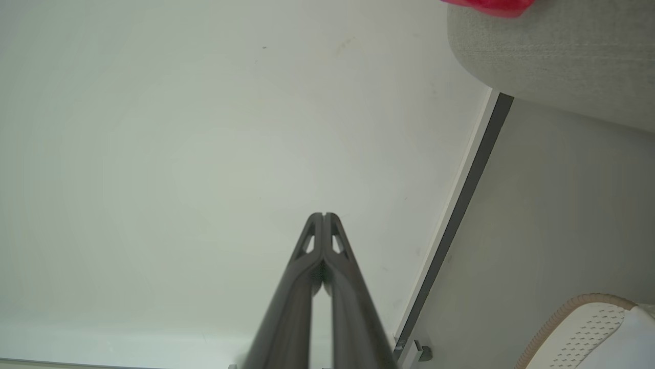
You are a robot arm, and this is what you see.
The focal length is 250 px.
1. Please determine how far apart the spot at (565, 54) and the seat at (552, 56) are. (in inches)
Roughly 0.5 inches
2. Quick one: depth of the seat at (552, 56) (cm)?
Roughly 18.2 centimetres
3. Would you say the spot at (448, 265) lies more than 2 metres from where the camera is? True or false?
False
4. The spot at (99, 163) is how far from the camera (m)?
Roughly 0.598 metres
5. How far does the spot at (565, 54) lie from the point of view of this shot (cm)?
Roughly 17.1 centimetres
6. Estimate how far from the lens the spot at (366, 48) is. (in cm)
Roughly 51.9 centimetres
